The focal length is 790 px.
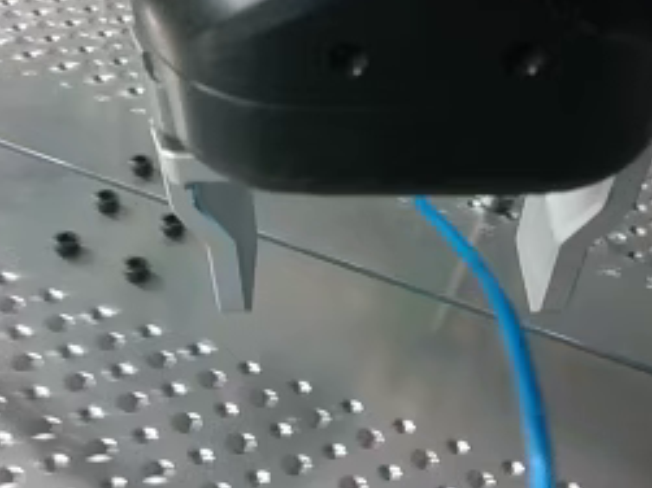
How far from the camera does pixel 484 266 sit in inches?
13.50

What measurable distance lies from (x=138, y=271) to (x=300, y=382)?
0.078m

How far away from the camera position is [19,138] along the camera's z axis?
1.188 ft

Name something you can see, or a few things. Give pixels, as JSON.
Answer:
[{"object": "blue cable", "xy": [526, 382]}]

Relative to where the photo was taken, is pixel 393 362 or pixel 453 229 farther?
pixel 453 229

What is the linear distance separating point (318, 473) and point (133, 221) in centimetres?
13.7

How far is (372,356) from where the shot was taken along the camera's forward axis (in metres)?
0.301

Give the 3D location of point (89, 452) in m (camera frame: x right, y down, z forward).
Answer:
(-0.075, 0.067, 0.253)

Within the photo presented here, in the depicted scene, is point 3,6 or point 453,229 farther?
point 3,6

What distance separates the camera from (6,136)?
0.362m

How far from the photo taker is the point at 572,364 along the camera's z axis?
0.315m

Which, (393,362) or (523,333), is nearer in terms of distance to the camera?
(393,362)

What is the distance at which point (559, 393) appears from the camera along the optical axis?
30.4 centimetres

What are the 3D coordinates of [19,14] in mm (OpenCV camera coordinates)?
(-170, -128, 441)

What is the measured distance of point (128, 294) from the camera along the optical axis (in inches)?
12.00

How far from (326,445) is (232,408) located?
0.035m

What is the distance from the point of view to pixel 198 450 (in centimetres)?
26.0

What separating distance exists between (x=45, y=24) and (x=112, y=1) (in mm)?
47
